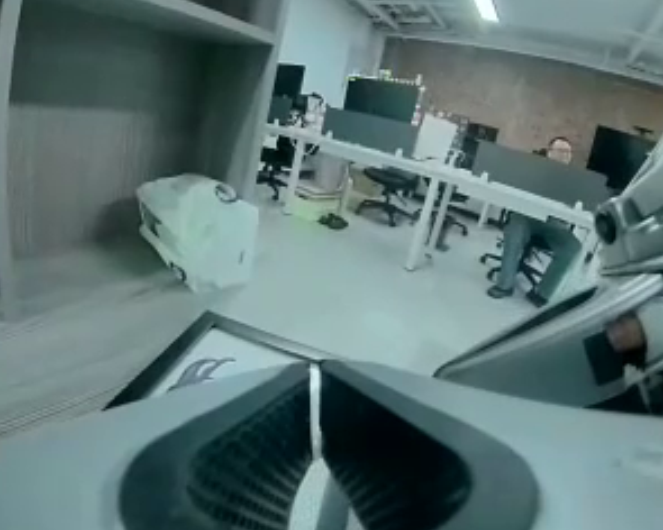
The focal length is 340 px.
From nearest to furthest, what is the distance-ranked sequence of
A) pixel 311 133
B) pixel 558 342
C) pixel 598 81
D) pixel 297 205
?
pixel 558 342 → pixel 311 133 → pixel 297 205 → pixel 598 81

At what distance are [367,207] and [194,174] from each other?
3.571 meters

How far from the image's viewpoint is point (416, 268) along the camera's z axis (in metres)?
2.545

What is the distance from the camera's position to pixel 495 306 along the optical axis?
2.249m

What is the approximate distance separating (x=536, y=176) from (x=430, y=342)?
47.58 inches

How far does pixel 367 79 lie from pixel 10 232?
2.608 meters

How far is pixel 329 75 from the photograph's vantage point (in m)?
4.203

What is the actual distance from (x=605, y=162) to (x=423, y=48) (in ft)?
10.251

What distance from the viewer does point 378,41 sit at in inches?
187.04

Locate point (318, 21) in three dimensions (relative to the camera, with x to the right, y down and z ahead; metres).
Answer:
(-0.131, -3.095, 3.611)

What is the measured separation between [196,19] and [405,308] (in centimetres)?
185.1

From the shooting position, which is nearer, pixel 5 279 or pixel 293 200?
pixel 5 279

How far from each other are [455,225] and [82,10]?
4.165m

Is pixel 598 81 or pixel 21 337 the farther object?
pixel 598 81

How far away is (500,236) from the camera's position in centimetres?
386.3

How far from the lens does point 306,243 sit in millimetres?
2481

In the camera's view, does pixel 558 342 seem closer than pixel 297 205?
Yes

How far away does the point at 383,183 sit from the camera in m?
3.432

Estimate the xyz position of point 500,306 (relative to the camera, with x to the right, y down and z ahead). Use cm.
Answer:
(115.3, 30.9, 225.0)

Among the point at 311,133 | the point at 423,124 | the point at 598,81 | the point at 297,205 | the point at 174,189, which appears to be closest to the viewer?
the point at 174,189

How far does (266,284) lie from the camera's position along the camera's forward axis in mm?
396

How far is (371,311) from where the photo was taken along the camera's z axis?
1.847 m

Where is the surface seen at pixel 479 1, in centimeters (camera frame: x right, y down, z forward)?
(165.0, -271.5, 277.6)
